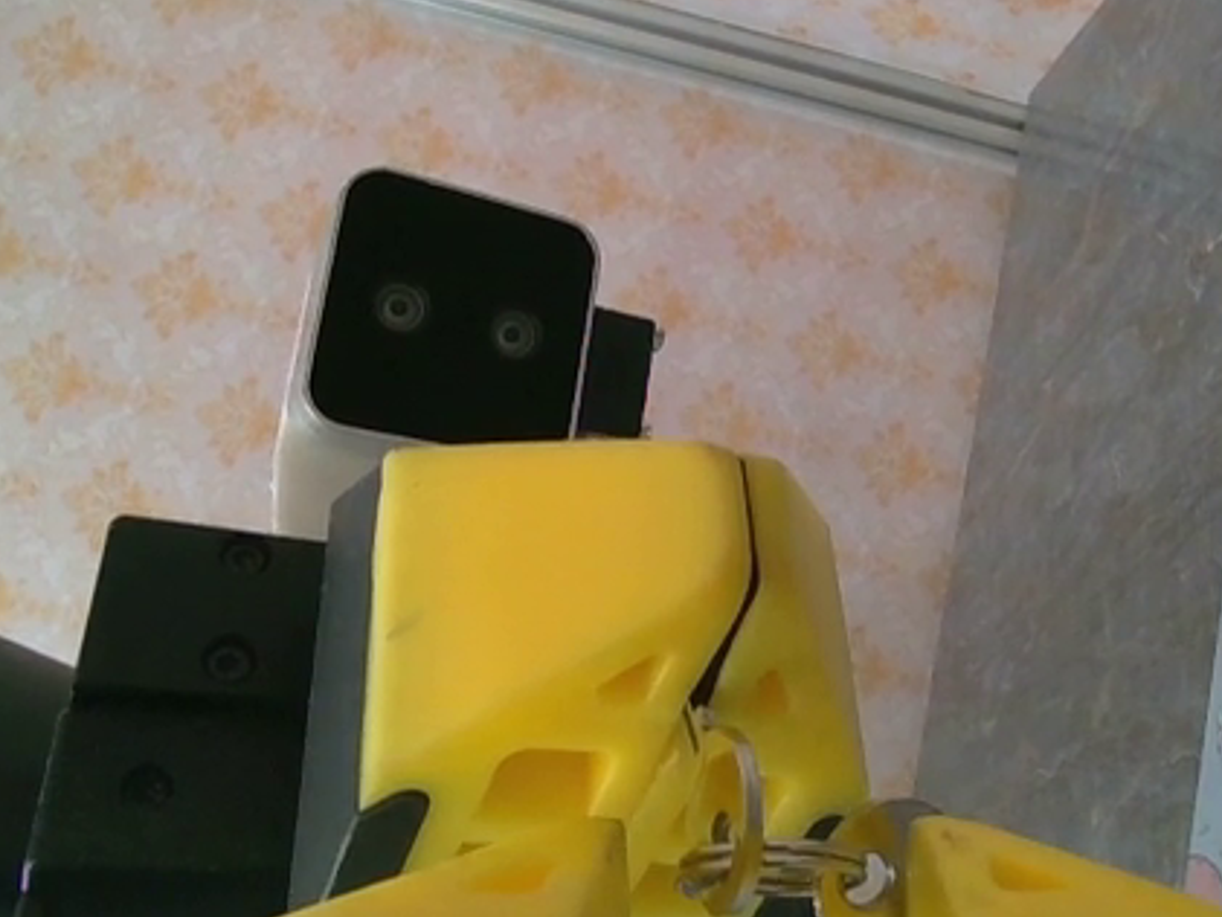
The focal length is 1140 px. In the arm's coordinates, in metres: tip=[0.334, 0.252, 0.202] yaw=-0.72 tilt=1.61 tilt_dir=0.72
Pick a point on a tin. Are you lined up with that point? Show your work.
Tin: at (869, 909)
Going straight down, the gripper lands at: (771, 869)
Error right in the picture: about -0.007 m (measured parallel to the ground, though from here the point appears right of the landing spot)
Error up in the picture: about 0.007 m (measured parallel to the ground, though from here the point appears below the landing spot)
Picture right, in the arm's axes = (cos(yaw), sin(yaw)) = (cos(-0.72), sin(-0.72)) = (0.752, -0.659)
Picture up, in the arm's axes = (-sin(yaw), cos(yaw)) = (0.659, 0.752)
Move = error right * picture right + error up * picture up = -0.007 * (0.752, -0.659) + 0.007 * (0.659, 0.752) = (-0.001, 0.010) m
Target = tip + move = (0.334, 0.252) + (-0.001, 0.010) = (0.333, 0.262) m
Length of the move = sqrt((-0.001)^2 + 0.010^2) = 0.010 m
Lined up (within 0.02 m)? 0.010 < 0.02, so yes
